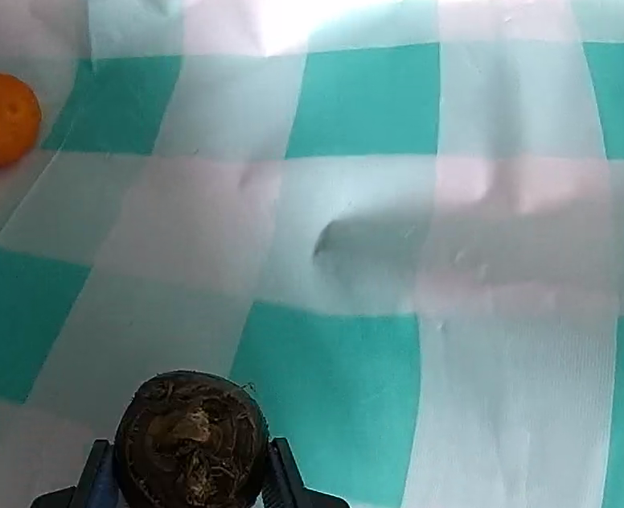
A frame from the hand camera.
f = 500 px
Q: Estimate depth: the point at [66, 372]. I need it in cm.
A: 13.0 cm.
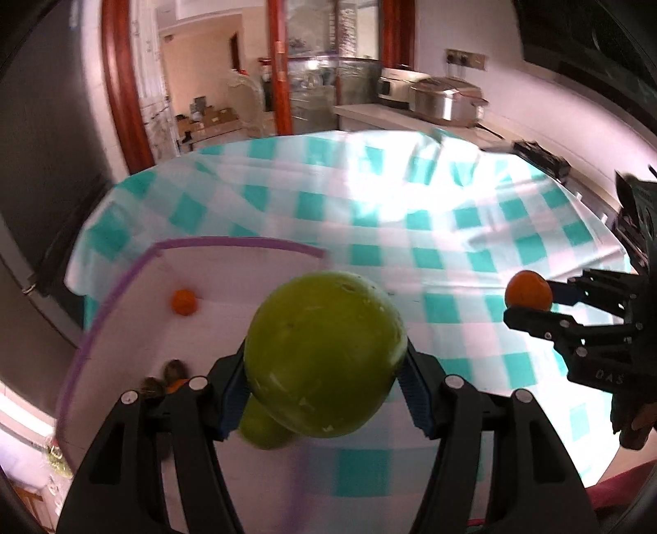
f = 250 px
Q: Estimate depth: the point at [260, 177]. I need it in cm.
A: 46.6 cm.
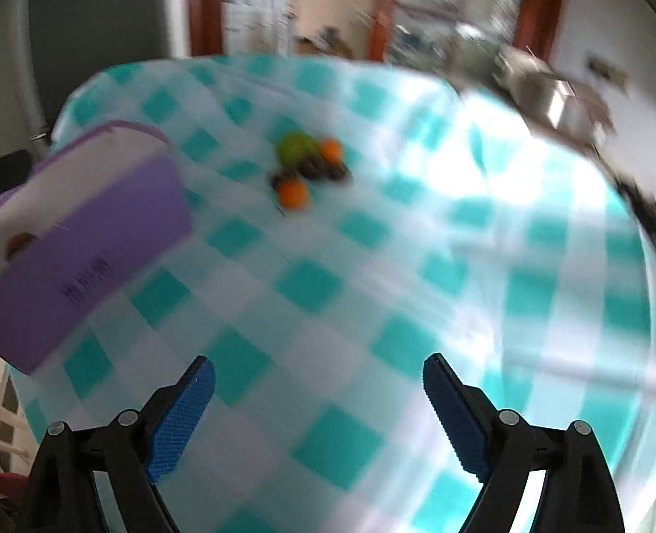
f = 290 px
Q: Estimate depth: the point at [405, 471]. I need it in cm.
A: 17.7 cm.
